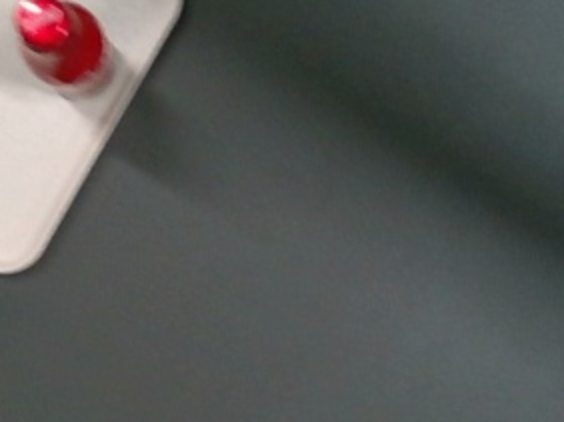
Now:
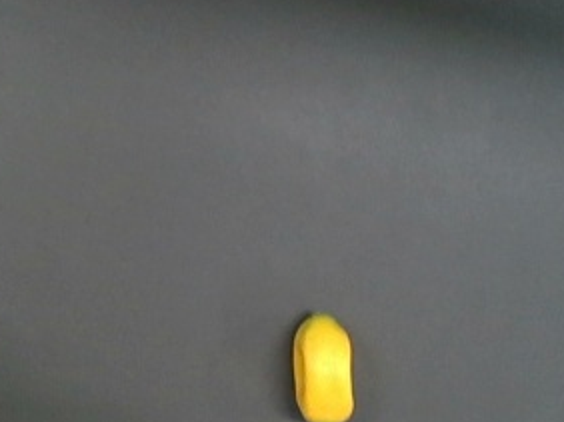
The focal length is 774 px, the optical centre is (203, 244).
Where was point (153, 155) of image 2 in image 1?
[380, 358]
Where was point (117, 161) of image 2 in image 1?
[346, 353]
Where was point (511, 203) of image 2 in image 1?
out of view
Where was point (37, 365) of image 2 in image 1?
out of view
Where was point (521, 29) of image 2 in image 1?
out of view
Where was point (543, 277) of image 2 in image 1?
out of view
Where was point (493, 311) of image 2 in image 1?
out of view
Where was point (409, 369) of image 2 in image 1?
out of view
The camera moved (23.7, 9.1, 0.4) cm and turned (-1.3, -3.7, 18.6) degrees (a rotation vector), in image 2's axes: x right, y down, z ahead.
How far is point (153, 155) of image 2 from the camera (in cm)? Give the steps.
Same point in image 1: (380, 358)
Lens distortion: small
Corrected for the turn = (380, 358) rotated by (1.3, 3.7, -18.6) degrees = (457, 271)
Shift in x = 457 - 153 = 304 px
Pixels from centre = 457 - 203 = 254 px
Depth = (focal length * move right - pixels from centre * move ahead) / shift = (774 * 23.7 - 254 * 0.4) / 304 = (18343.8 - 101.6) / 304 = 18242.2 / 304 = 60.0 cm
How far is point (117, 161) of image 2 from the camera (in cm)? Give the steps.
Same point in image 1: (346, 353)
Lens distortion: small
Corrected for the turn = (346, 353) rotated by (1.3, 3.7, -18.6) degrees = (422, 277)
Shift in x = 422 - 117 = 305 px
Pixels from centre = 422 - 203 = 219 px
Depth = (focal length * move right - pixels from centre * move ahead) / shift = (774 * 23.7 - 219 * 0.4) / 305 = (18343.8 - 87.6) / 305 = 18256.2 / 305 = 59.9 cm
